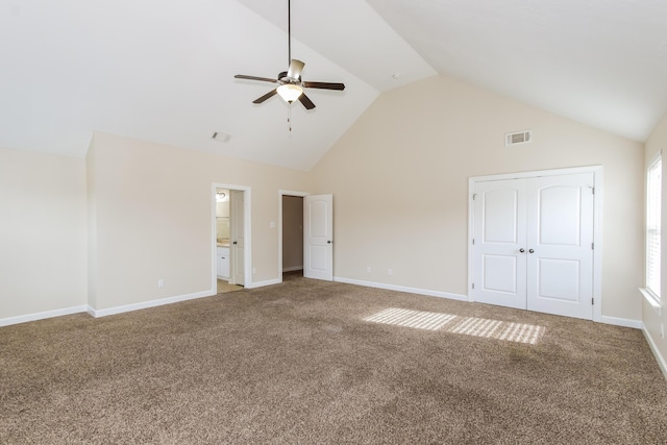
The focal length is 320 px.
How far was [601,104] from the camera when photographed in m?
3.33

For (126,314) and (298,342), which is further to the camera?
(126,314)

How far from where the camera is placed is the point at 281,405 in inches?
91.8

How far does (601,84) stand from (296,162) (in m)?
5.42

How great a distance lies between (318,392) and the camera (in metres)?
2.52

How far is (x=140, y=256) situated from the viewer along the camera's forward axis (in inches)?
196

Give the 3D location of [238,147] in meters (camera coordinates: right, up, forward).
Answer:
(-1.80, 1.41, 6.00)

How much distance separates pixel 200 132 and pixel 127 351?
3.46m

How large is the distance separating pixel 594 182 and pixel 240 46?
503 centimetres

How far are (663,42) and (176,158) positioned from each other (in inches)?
228

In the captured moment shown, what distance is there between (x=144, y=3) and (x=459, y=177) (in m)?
4.86

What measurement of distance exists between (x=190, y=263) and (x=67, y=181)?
7.02ft

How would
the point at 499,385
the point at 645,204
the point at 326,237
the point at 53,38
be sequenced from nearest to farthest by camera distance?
the point at 499,385
the point at 53,38
the point at 645,204
the point at 326,237

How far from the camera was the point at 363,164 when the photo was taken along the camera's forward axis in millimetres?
6758

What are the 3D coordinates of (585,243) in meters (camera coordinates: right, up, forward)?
(3.44, -0.28, 4.35)

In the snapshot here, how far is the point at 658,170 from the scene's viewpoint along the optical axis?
11.1ft

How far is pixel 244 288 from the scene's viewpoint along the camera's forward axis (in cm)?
649

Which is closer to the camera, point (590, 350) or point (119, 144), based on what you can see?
point (590, 350)

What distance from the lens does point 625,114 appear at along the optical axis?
3.29m

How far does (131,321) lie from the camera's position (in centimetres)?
435

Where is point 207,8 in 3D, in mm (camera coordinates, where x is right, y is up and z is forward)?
(-1389, 2364, 3521)

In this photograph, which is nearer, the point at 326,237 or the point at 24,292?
the point at 24,292

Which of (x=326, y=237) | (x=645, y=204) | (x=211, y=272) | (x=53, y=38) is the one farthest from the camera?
(x=326, y=237)
